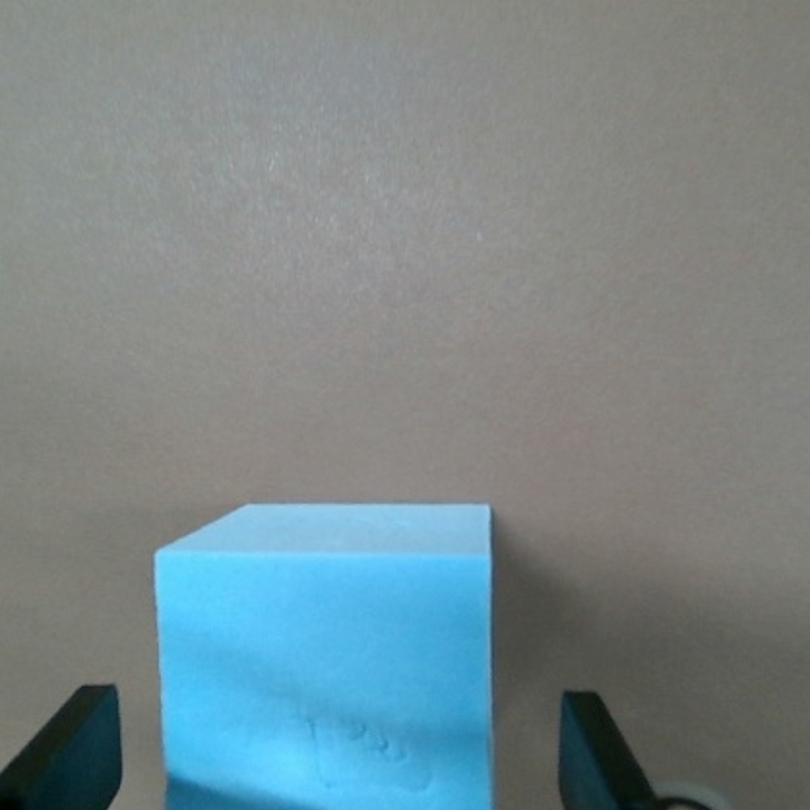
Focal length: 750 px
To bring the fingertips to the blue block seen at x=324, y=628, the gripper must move 0.1 cm left, 3.2 cm up and 3.8 cm back.
